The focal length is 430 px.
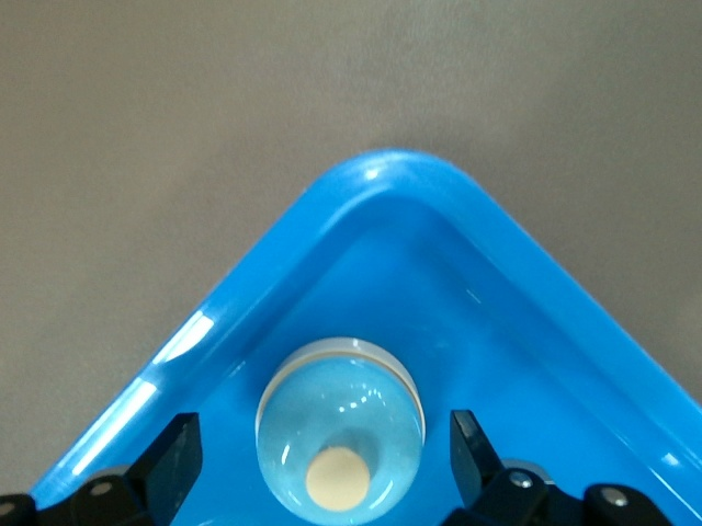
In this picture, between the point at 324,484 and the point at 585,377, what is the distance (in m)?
0.10

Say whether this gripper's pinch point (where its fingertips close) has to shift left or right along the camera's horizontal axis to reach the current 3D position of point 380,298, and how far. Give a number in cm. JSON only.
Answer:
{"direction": "right", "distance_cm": 2.1}

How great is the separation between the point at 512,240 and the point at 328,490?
9.5 centimetres

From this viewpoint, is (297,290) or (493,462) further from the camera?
(297,290)

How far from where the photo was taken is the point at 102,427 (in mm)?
135

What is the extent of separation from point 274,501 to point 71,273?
124 millimetres

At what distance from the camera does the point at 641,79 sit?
0.16m

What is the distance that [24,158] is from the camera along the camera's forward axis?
0.531 ft

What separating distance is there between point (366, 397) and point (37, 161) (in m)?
0.15

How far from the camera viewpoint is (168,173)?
0.532 feet

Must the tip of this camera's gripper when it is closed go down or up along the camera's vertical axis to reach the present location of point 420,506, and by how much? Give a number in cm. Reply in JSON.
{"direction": "down", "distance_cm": 4.1}

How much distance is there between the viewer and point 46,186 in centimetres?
16.3

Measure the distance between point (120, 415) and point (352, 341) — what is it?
8.2 centimetres

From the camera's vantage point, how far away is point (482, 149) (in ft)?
0.53

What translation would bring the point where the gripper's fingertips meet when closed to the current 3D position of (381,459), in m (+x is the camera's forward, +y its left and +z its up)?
(-0.029, -0.020, -0.002)

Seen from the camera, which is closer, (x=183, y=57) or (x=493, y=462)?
(x=493, y=462)

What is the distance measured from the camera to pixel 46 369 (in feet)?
0.56

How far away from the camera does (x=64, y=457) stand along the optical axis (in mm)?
136

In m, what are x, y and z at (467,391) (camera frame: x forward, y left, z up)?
(0.168, -0.045, -0.051)

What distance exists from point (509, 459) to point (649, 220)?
0.354 ft

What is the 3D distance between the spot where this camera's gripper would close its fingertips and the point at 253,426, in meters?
0.03

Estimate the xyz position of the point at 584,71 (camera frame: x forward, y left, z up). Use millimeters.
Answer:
(157, -86, 72)

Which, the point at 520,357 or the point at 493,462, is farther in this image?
the point at 520,357

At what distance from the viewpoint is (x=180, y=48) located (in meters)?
0.16

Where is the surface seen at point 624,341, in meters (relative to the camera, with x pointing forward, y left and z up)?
(0.136, -0.087, -0.025)
